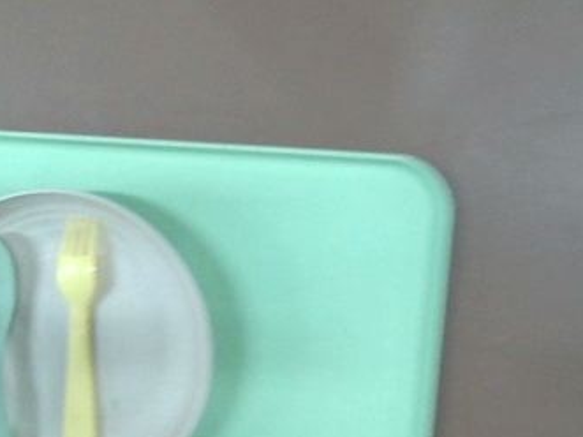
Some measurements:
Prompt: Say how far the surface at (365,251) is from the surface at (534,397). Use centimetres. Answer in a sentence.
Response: That's roughly 13.7 centimetres.

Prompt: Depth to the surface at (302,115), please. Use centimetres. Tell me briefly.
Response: Looks like 41.8 centimetres.

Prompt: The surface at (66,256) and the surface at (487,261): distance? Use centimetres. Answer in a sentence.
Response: It comes to 26.1 centimetres.

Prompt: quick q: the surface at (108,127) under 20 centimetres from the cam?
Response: nope

